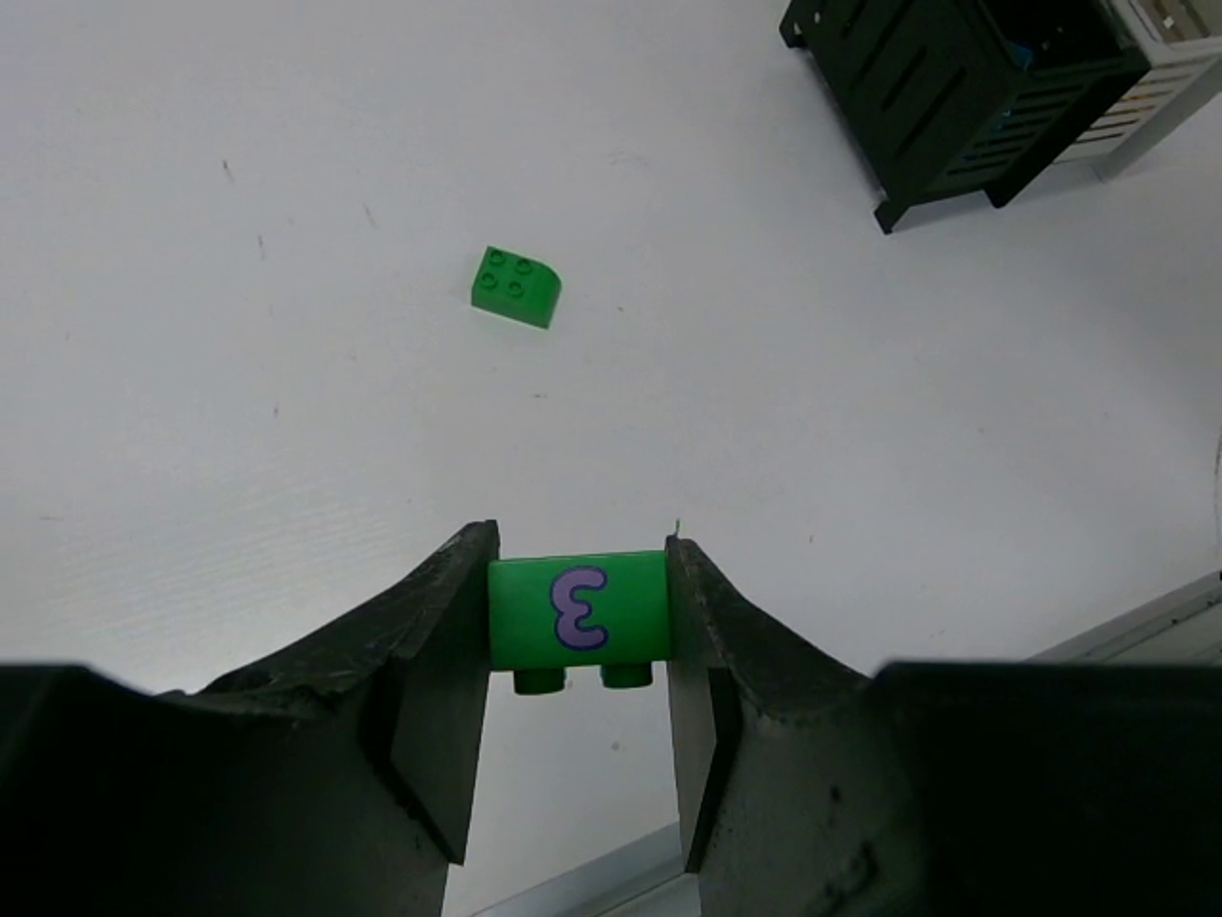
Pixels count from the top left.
**Can you tell me which is farther away, the black bin located at (961, 94) or the green brick located at (541, 597)?
A: the green brick B: the black bin**
B

**Grasp planning: width of the green lego located at (516, 287)?
A: 4.7 inches B: 1.8 inches C: 2.9 inches D: 1.1 inches**
B

**Could you estimate how far the green lego located at (516, 287) is from the camera?
A: 16.9 inches B: 10.9 inches C: 7.0 inches D: 4.5 inches**
A

